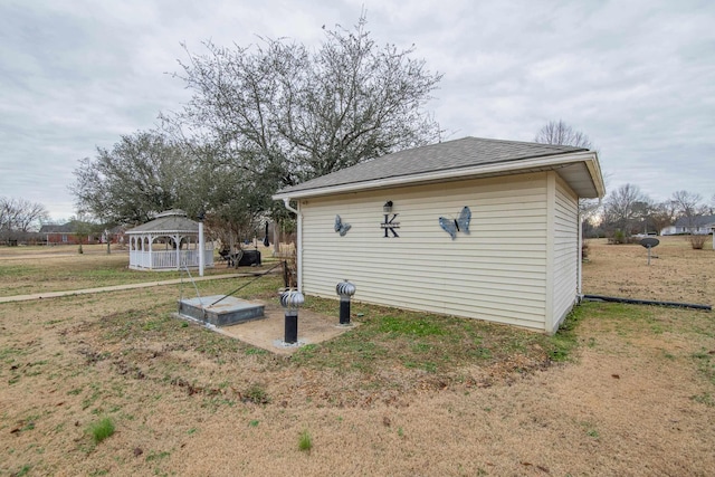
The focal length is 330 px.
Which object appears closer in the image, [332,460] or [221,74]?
[332,460]

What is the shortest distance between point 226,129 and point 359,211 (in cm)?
795

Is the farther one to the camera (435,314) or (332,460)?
(435,314)

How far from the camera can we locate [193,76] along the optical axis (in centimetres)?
1200

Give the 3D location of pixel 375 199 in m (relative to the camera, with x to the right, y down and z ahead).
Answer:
(0.38, -0.82, 6.79)

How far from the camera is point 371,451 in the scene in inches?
88.0

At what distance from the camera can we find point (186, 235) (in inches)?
629

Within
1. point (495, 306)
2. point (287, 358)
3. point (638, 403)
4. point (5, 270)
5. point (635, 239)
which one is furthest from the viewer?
point (635, 239)

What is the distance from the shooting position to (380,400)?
293 cm

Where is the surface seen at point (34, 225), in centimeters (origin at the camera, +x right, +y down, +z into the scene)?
(-5385, -223, 5422)

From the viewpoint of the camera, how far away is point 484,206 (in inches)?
211

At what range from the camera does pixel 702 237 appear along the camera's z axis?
74.6 feet

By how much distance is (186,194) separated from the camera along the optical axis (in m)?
14.7

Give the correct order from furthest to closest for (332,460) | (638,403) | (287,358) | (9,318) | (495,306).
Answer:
1. (9,318)
2. (495,306)
3. (287,358)
4. (638,403)
5. (332,460)

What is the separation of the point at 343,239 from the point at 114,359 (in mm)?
4559

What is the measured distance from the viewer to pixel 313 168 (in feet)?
41.8

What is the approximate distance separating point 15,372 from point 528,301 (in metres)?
6.67

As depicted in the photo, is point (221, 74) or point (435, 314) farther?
point (221, 74)

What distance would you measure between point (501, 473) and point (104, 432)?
2812 millimetres

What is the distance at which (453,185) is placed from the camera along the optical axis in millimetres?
5676

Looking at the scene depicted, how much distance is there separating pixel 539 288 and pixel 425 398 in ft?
9.56

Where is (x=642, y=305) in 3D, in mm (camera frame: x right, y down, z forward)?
(6078, 1427, 6934)

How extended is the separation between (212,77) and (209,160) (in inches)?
117
